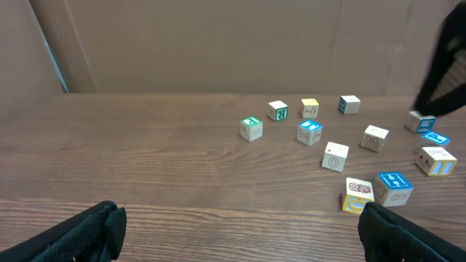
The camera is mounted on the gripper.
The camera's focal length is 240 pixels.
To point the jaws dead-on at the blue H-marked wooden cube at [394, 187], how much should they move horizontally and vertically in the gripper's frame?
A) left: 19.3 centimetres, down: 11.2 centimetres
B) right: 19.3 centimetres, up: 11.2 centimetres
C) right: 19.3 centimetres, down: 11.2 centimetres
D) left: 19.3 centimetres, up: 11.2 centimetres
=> C) right: 19.3 centimetres, down: 11.2 centimetres
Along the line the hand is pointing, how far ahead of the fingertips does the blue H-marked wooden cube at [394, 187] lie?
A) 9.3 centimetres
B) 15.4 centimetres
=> B) 15.4 centimetres
